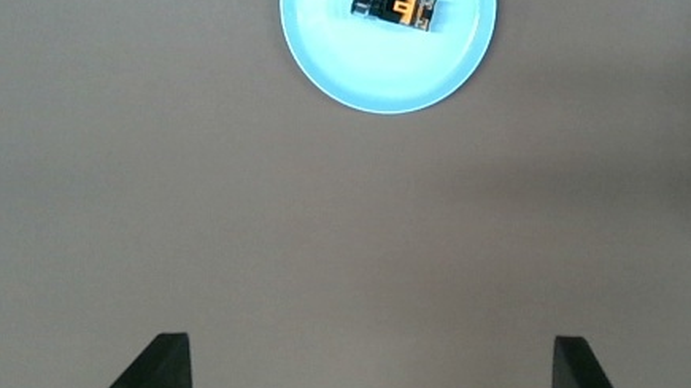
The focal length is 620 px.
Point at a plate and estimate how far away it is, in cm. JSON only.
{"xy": [342, 69], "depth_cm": 55.2}
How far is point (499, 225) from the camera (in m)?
0.58
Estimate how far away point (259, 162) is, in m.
0.57
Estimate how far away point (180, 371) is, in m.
0.14
